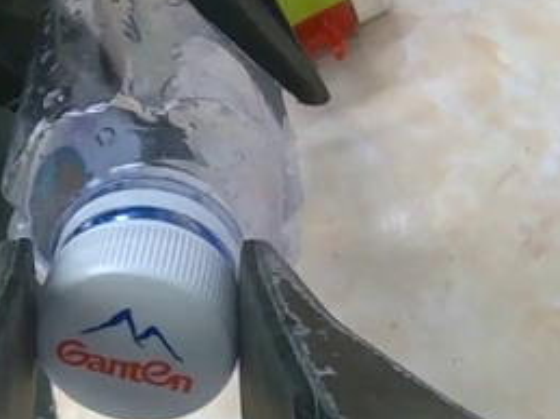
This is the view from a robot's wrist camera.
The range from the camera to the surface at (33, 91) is 17.8cm.
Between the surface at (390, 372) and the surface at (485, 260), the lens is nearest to the surface at (390, 372).
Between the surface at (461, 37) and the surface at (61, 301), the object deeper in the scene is the surface at (461, 37).
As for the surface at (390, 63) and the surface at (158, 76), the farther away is the surface at (390, 63).
